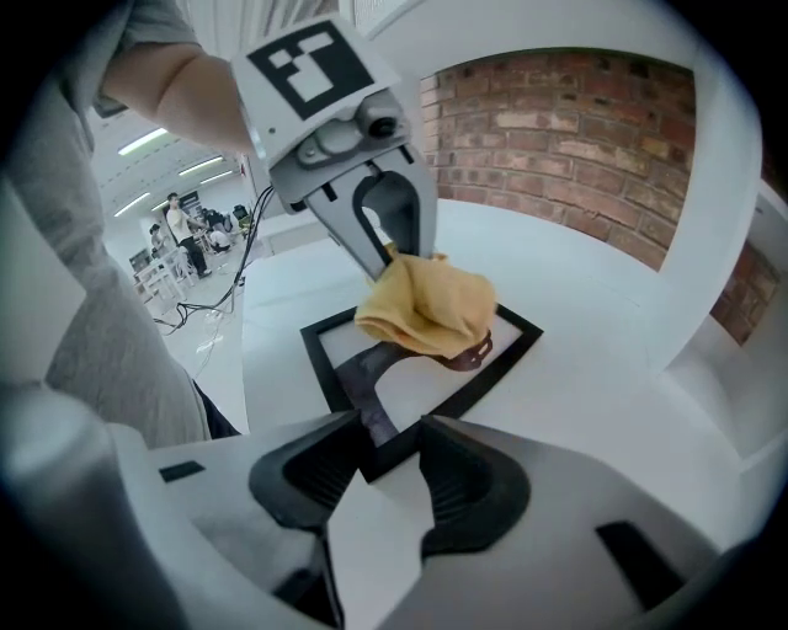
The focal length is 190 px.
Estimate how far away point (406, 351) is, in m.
0.165
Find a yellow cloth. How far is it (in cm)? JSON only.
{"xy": [431, 307], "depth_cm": 11.8}
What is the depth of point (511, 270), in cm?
28.7
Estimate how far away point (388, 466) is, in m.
0.096
